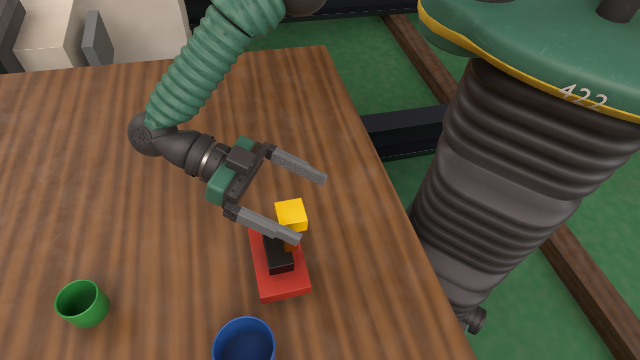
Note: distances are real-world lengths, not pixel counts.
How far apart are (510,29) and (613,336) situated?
1.431m

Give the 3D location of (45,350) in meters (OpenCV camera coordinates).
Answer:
(-0.428, 0.266, 0.584)

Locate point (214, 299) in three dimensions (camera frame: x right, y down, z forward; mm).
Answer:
(-183, 208, 652)

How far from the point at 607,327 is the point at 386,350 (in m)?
1.279

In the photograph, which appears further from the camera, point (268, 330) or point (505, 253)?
point (505, 253)

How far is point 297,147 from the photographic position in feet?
2.907

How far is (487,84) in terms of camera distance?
0.663 m

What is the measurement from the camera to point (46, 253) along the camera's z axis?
68.2 centimetres

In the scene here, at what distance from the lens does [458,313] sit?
94.0 centimetres

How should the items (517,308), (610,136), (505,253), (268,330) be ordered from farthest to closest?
(517,308) → (505,253) → (610,136) → (268,330)

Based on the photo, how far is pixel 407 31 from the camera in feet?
8.383

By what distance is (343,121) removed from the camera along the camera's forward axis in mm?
953

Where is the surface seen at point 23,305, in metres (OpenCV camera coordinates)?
(-0.493, 0.209, 0.623)

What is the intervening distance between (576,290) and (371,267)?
1269 mm

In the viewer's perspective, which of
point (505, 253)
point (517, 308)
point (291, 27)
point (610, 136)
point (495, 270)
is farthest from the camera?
point (291, 27)

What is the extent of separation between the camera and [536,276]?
1.587 m

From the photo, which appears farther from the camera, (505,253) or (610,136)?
(505,253)

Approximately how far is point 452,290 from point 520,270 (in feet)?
2.877

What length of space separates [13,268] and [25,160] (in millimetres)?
263

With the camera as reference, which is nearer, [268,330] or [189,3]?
[268,330]

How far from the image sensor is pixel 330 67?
1.089m

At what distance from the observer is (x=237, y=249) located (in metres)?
0.713

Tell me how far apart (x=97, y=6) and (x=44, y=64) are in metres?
0.545
